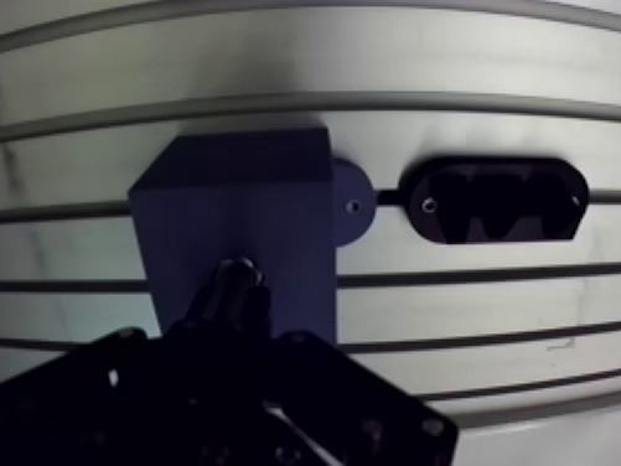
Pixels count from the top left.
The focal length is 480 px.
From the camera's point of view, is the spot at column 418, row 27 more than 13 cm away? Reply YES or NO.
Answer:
YES
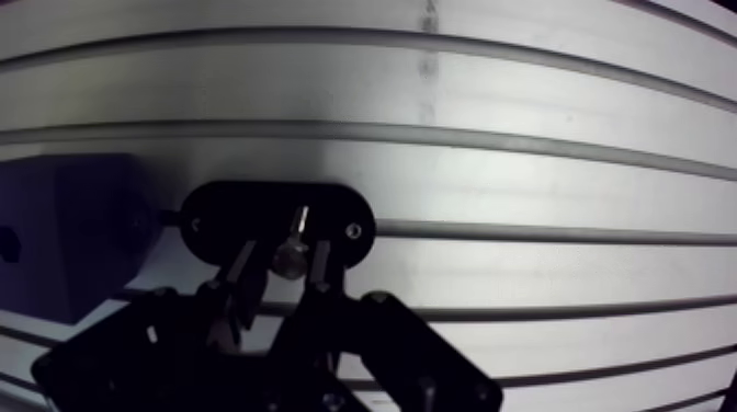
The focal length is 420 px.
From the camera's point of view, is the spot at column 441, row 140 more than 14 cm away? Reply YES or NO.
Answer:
YES
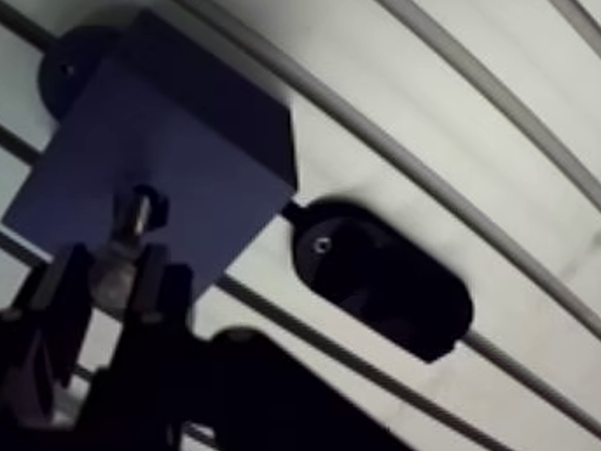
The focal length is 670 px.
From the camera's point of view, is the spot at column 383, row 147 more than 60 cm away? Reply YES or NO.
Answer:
NO
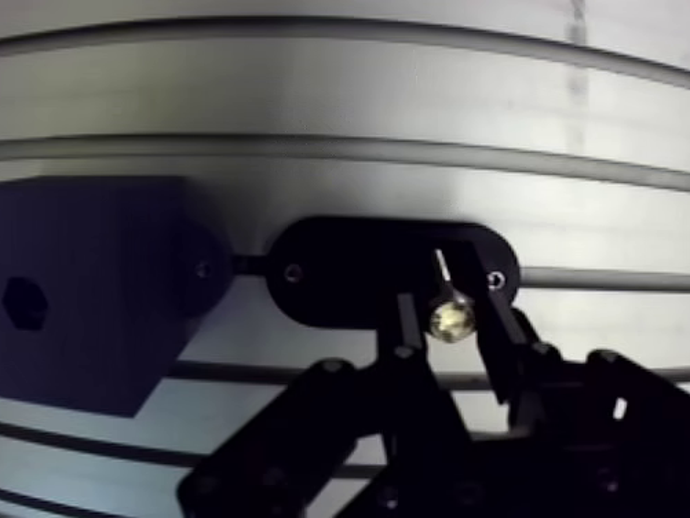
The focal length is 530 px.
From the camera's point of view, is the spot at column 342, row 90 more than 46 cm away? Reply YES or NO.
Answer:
NO
